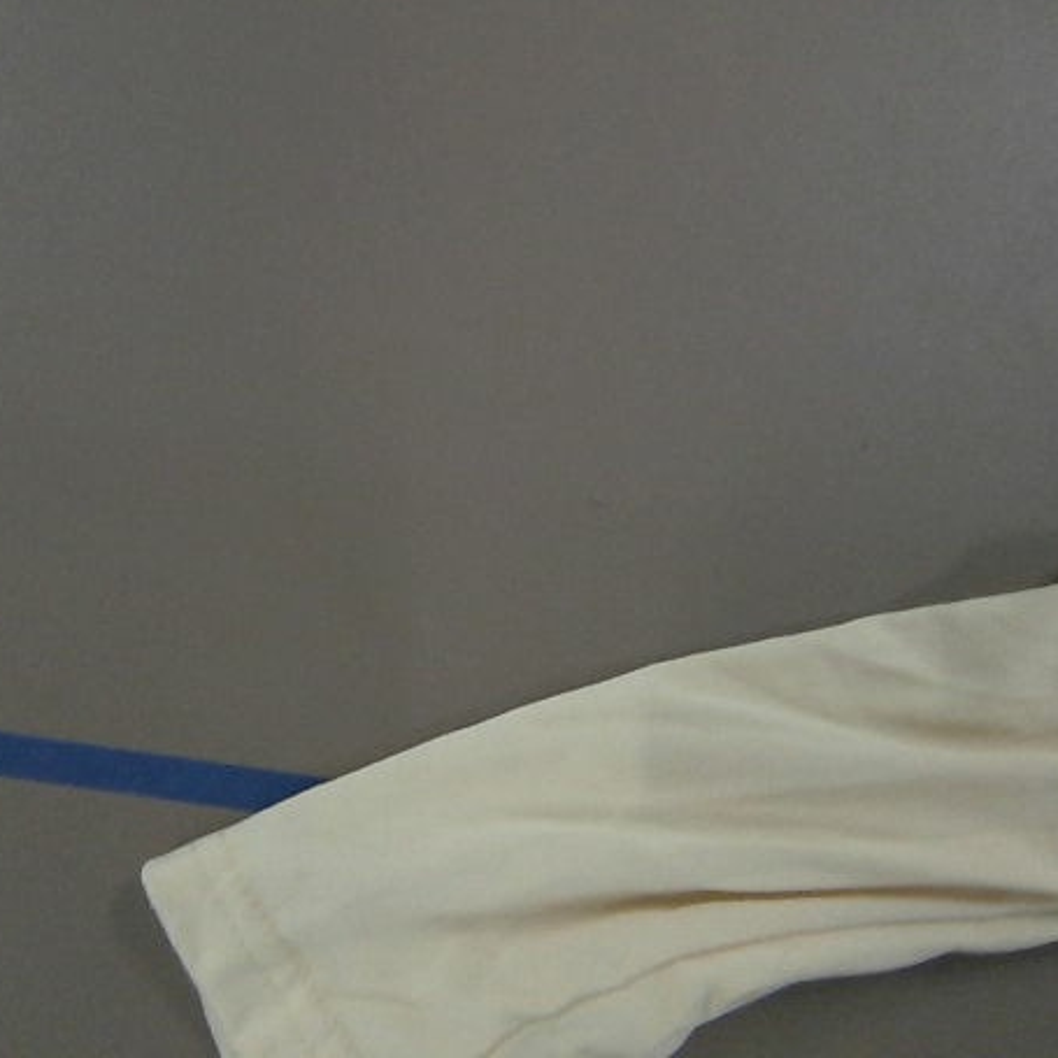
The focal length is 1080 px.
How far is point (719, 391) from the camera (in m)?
0.273
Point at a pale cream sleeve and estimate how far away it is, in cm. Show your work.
Location: (584, 873)
Opposite edges: (659, 666), (756, 996)
Span in the image = √((756 − 659)² + (996 − 666)²) = 344 px
Actual span ≈ 7.3 cm
Depth = focal length × actual span / span in the image = 1080 × 7.3 / 344 = 22.9 cm
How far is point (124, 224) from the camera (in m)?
0.280
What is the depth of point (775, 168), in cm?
28.7
